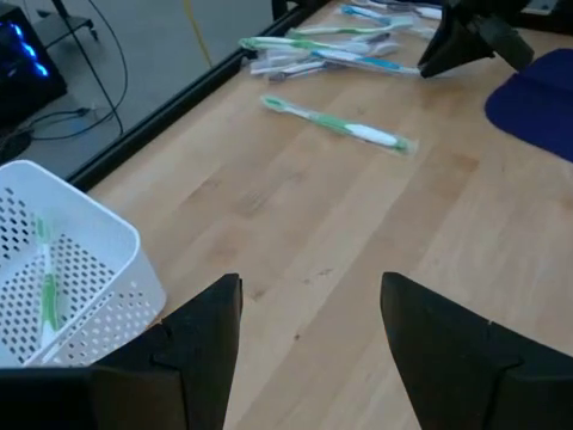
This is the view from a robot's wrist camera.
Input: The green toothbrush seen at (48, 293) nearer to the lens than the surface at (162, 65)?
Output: Yes.
